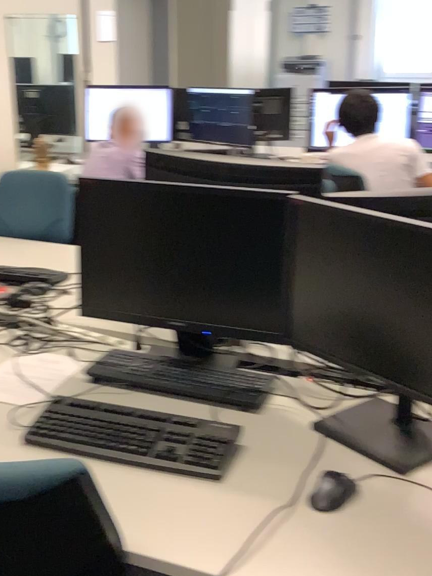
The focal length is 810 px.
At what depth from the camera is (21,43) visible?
15.7 feet

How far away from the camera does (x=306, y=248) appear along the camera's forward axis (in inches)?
73.7

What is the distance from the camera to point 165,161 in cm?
233

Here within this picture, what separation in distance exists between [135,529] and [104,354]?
787 millimetres

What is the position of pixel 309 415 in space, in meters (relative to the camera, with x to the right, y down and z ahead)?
(0.22, 0.29, 1.90)

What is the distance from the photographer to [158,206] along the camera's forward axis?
199 cm

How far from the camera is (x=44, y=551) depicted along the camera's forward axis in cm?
124

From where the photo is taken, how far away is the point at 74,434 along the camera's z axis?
5.71 feet

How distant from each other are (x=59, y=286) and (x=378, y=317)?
4.45 ft

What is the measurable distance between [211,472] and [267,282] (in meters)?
0.52

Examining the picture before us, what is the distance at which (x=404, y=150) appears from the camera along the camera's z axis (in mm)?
4132

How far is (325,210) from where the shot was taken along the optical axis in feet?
5.95

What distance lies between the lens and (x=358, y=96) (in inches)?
183

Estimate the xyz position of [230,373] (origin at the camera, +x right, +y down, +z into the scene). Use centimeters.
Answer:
(4, 22, 209)

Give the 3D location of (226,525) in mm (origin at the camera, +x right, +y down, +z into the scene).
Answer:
(18, 426, 1474)
